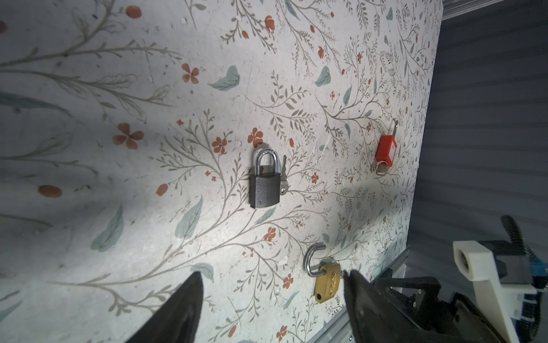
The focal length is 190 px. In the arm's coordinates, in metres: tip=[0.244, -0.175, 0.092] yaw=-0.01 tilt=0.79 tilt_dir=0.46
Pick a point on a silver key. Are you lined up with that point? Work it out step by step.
Silver key: at (286, 183)
Going straight down, the gripper lands at: (203, 229)
Offset right in the image ≈ 0.093 m
Offset up in the image ≈ 0.022 m
Image right, in the arm's axes = (cos(yaw), sin(yaw)) = (cos(-0.01), sin(-0.01)) = (1.000, -0.010)
Image up, in the arm's axes = (-sin(yaw), cos(yaw)) = (0.010, 1.000)
Move = offset right × image right + offset up × image up = 0.093 × (1.000, -0.010) + 0.022 × (0.010, 1.000) = (0.093, 0.021) m
Target = tip + move = (0.244, -0.175) + (0.093, 0.021) = (0.337, -0.154) m
Length of the move = √(0.093² + 0.021²) = 0.095 m
Lined up (within 0.02 m)? 0.095 ≥ 0.02, so no
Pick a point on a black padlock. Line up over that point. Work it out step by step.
Black padlock: at (263, 182)
Going straight down, the gripper lands at: (203, 229)
Offset right in the image ≈ 0.050 m
Offset up in the image ≈ 0.030 m
Image right, in the arm's axes = (cos(yaw), sin(yaw)) = (cos(-0.01), sin(-0.01)) = (1.000, -0.010)
Image up, in the arm's axes = (-sin(yaw), cos(yaw)) = (0.010, 1.000)
Move = offset right × image right + offset up × image up = 0.050 × (1.000, -0.010) + 0.030 × (0.010, 1.000) = (0.050, 0.029) m
Target = tip + move = (0.244, -0.175) + (0.050, 0.029) = (0.294, -0.146) m
Length of the move = √(0.050² + 0.029²) = 0.058 m
Lined up before moving (within 0.02 m)? 0.058 ≥ 0.02, so no
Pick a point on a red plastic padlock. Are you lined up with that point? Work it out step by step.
Red plastic padlock: at (385, 155)
Going straight down, the gripper lands at: (203, 229)
Offset right in the image ≈ 0.338 m
Offset up in the image ≈ 0.043 m
Image right, in the arm's axes = (cos(yaw), sin(yaw)) = (cos(-0.01), sin(-0.01)) = (1.000, -0.010)
Image up, in the arm's axes = (-sin(yaw), cos(yaw)) = (0.010, 1.000)
Move = offset right × image right + offset up × image up = 0.338 × (1.000, -0.010) + 0.043 × (0.010, 1.000) = (0.338, 0.040) m
Target = tip + move = (0.244, -0.175) + (0.338, 0.040) = (0.582, -0.135) m
Length of the move = √(0.338² + 0.040²) = 0.340 m
Lined up (within 0.02 m)? 0.340 ≥ 0.02, so no
